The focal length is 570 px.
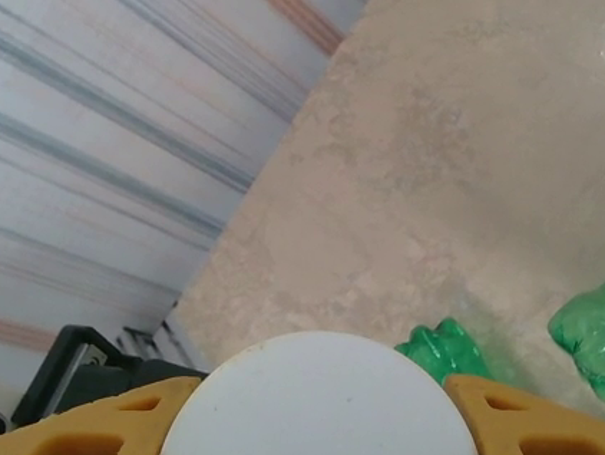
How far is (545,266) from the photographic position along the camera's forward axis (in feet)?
1.359

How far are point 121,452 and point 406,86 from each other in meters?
0.554

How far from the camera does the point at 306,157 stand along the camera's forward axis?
64.7cm

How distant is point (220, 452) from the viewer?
6.8 centimetres

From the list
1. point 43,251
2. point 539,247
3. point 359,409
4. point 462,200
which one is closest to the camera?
point 359,409

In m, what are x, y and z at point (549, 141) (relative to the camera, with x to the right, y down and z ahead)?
(0.200, -0.070, 0.446)

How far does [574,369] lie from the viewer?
1.233 ft

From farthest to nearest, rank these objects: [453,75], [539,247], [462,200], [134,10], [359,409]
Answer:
[134,10], [453,75], [462,200], [539,247], [359,409]

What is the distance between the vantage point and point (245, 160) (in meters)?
0.761

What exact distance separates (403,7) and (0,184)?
0.485 meters

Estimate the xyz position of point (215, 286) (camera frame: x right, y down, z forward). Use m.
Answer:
(-0.102, 0.068, 0.673)

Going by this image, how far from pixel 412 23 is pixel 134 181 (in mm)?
376

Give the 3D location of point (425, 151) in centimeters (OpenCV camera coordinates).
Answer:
(11.7, -7.3, 53.2)

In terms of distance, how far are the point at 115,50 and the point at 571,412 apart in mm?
631

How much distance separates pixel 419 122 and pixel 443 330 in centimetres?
22.8

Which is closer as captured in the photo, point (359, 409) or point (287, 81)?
point (359, 409)

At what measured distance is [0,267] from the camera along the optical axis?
65.4cm

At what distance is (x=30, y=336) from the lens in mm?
711

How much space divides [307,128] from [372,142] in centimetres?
11.0

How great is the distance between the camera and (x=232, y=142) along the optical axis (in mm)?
740

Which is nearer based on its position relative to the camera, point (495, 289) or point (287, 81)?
point (495, 289)

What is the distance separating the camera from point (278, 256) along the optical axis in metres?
0.617

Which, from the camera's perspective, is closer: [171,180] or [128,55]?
[128,55]
